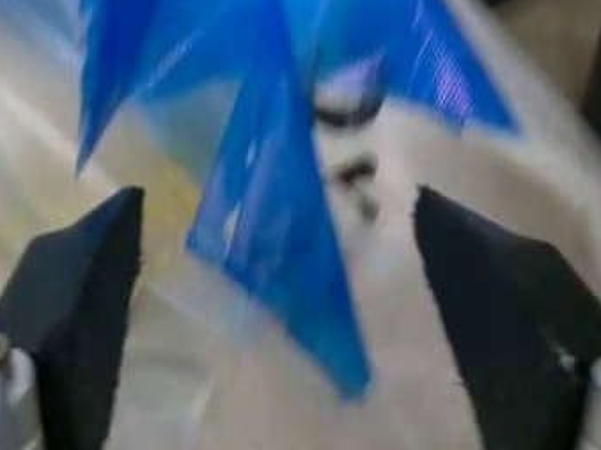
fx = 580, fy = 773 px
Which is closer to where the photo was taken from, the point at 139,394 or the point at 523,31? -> the point at 139,394
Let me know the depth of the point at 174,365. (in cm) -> ~36.1 cm
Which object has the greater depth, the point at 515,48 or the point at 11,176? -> the point at 515,48
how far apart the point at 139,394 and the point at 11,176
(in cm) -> ~14.4 cm
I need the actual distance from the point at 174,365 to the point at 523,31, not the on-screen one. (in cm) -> ~76.0 cm
